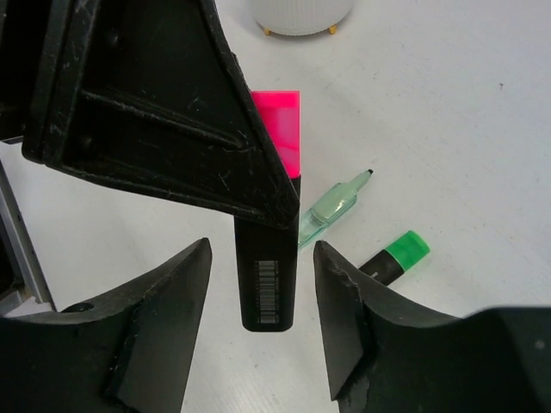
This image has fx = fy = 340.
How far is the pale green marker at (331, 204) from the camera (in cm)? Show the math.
True size ≈ 2.6 cm
Edge pixels: (323, 195), (340, 215)
Apparent size = √((340 − 323)² + (215 − 195)²) = 26 px
Distance from the camera = focal length × true size ÷ apparent size = 340 × 2.6 ÷ 26 = 34.0 cm
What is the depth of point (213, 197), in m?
0.117
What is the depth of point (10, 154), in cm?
43.0
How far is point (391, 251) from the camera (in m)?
0.300
